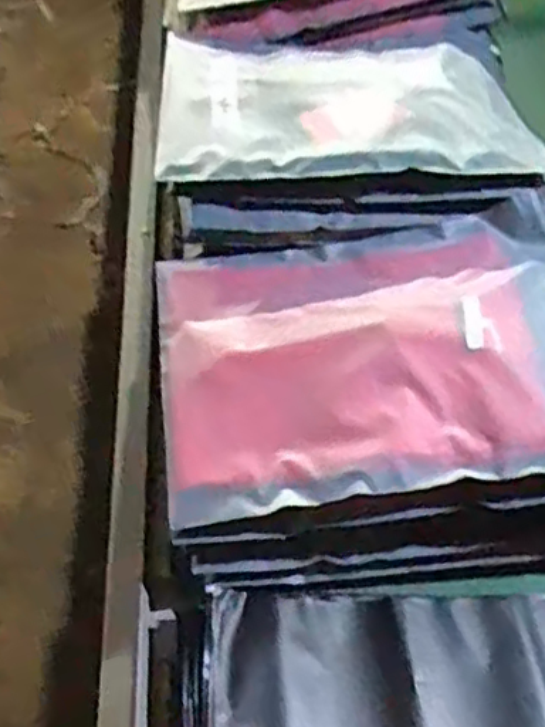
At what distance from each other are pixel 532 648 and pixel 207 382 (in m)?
0.319

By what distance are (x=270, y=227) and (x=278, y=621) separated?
0.327m

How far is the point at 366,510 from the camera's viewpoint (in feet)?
1.951

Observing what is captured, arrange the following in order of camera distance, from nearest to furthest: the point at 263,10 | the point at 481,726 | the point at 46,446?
1. the point at 481,726
2. the point at 263,10
3. the point at 46,446

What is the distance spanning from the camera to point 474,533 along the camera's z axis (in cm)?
62.4

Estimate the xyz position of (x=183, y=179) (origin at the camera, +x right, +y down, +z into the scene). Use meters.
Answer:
(-0.073, -0.148, 0.694)

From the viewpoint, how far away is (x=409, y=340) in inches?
25.10

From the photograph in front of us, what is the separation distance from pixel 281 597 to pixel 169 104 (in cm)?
43.8

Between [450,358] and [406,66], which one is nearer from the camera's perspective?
[450,358]

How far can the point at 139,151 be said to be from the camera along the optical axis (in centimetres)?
99.8

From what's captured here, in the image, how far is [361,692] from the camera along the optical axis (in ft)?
1.933

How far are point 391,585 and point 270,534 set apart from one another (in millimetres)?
120

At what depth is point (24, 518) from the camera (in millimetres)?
1749

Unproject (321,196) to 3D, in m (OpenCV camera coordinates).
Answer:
(0.040, -0.136, 0.709)

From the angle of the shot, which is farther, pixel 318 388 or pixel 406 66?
pixel 406 66

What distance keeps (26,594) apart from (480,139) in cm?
134.5

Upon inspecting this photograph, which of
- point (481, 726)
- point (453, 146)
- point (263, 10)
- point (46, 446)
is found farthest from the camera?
point (46, 446)

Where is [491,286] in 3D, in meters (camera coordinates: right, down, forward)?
(0.172, -0.059, 0.673)

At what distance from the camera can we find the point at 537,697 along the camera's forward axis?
59.7 cm

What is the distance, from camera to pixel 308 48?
2.726 feet

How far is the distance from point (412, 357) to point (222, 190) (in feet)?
0.699

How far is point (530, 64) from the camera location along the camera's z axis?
3.348 feet

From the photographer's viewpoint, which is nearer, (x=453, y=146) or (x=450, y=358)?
(x=450, y=358)
